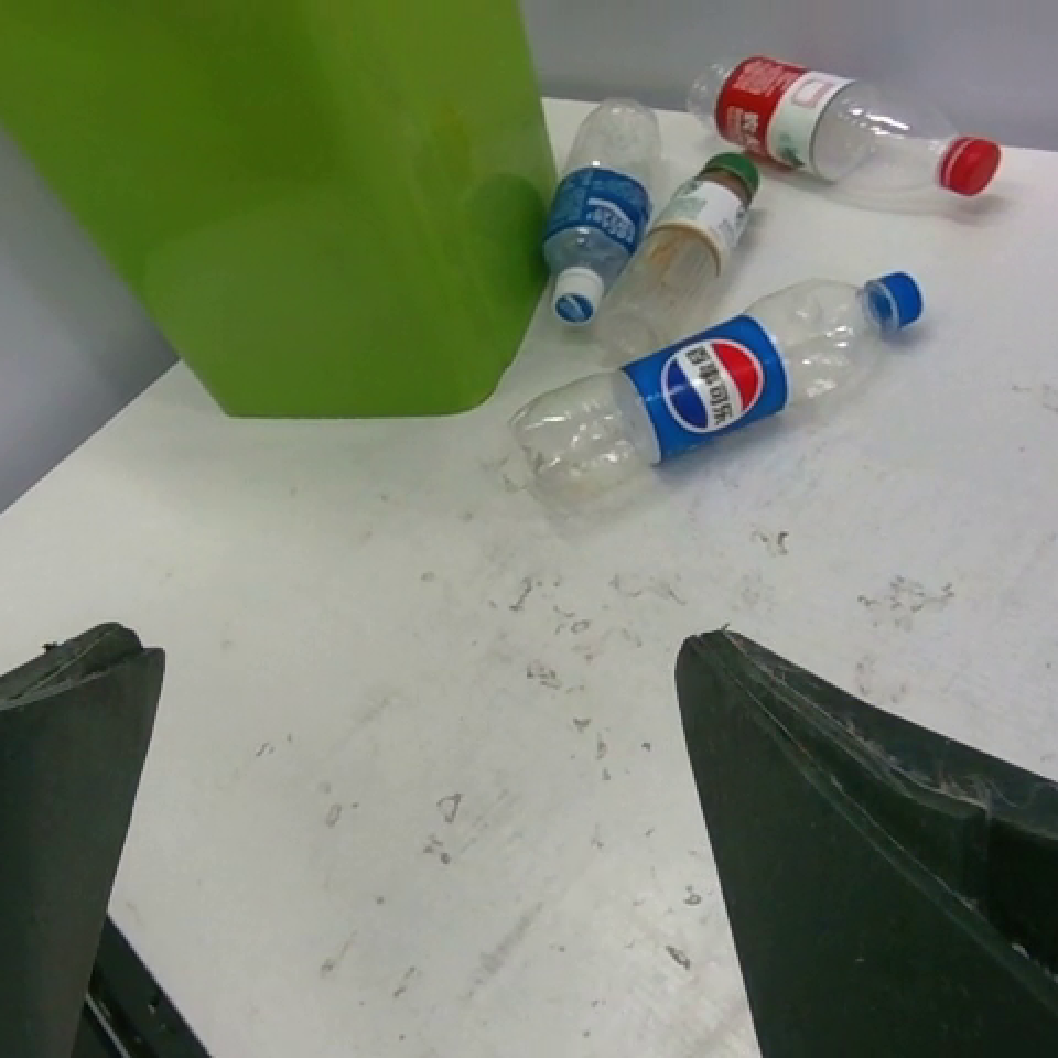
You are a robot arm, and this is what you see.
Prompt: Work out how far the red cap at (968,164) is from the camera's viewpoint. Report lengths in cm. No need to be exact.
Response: 56 centimeters

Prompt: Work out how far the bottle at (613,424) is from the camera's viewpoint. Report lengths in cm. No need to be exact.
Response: 51 centimeters

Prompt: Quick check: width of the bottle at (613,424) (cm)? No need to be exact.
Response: 5 centimeters

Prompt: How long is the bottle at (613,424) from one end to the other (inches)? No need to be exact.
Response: 9 inches

